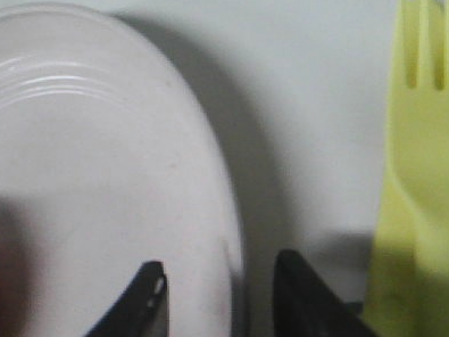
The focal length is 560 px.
<question>Teleop question: on the wrist feed, do I drive up or down to aim at the fork at 445,141?</question>
<answer>Up.</answer>
<question>vertical offset, wrist-cam image, gripper line to the plate at 39,130
Give it in millimeters.</question>
<answer>Up: 4 mm.</answer>
<question>Find the left/right offset of the plate at 39,130 relative to the tips of the gripper. Give it in millimeters.</question>
<answer>Left: 68 mm.</answer>
<question>Going 9 mm along the direction the fingers point: short of the fork at 445,141 still? Write 1 for yes and 0 for no.</question>
<answer>1</answer>
<question>Give the depth of the plate at 39,130 relative to the camera. Give it in millimeters.</question>
<answer>204 mm.</answer>
